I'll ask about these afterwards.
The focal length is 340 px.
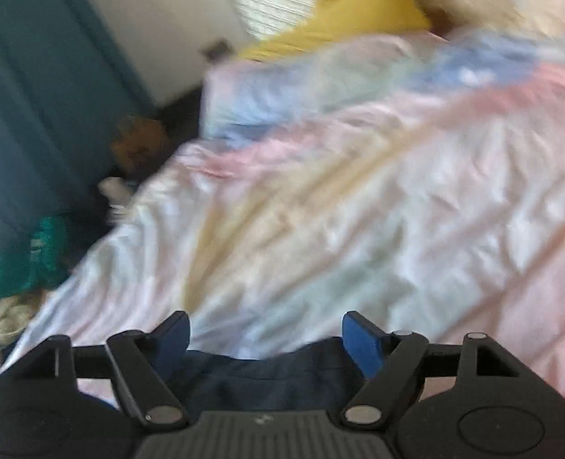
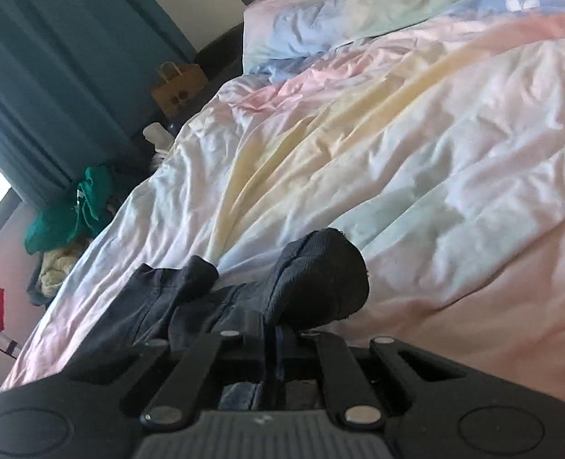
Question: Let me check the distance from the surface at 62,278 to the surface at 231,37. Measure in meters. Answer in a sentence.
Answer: The distance separating the surface at 62,278 and the surface at 231,37 is roughly 1.50 meters.

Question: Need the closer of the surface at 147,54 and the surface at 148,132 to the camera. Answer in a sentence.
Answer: Between the surface at 147,54 and the surface at 148,132, the one that comes first in depth is the surface at 148,132.

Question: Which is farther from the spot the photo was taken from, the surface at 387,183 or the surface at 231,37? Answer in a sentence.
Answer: Comparing how far the surface at 387,183 and the surface at 231,37 are from the camera, the farther is the surface at 231,37.

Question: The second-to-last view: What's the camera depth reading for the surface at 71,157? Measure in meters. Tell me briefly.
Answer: The depth at the surface at 71,157 is 1.66 meters.

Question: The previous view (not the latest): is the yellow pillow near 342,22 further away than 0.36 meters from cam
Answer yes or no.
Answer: yes

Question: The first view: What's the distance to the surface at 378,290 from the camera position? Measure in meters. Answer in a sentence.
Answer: The z-distance from the camera to the surface at 378,290 is 0.29 meters.

